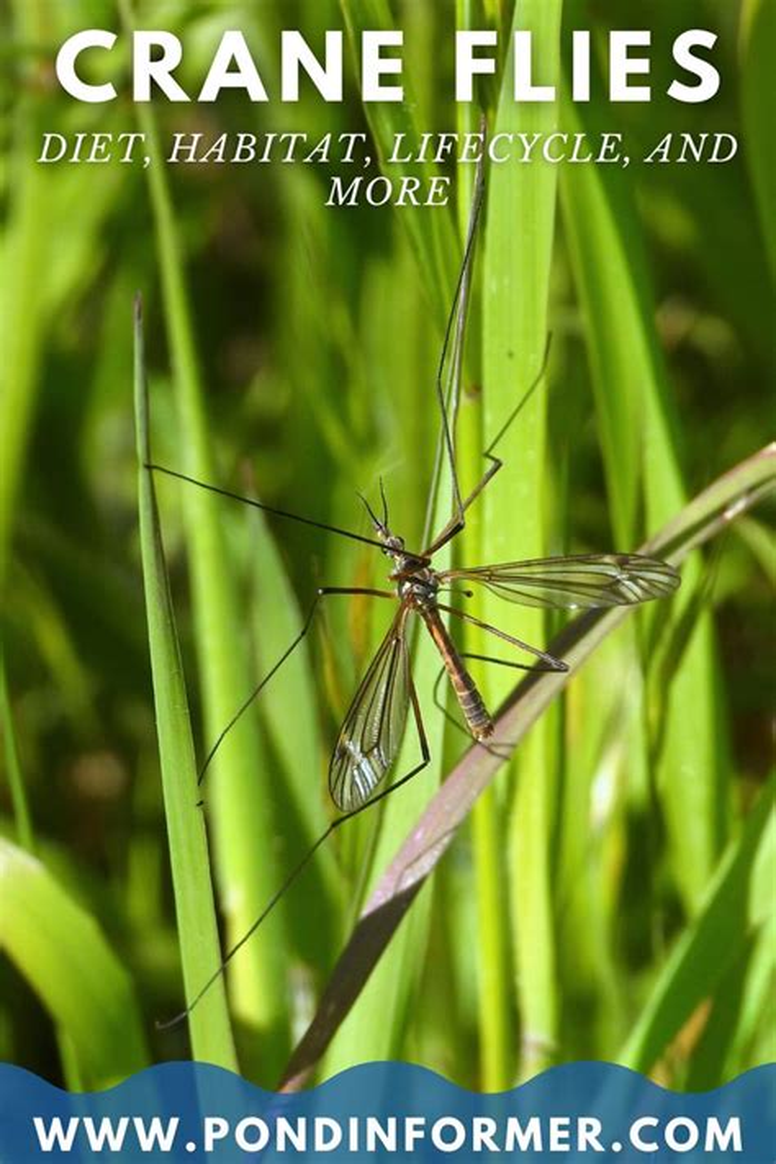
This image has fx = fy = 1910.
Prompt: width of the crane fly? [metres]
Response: Probably around 0.038 m.

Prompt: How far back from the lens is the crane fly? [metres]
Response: 0.159 m.

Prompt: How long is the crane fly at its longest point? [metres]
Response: I'd guess 0.076 m.

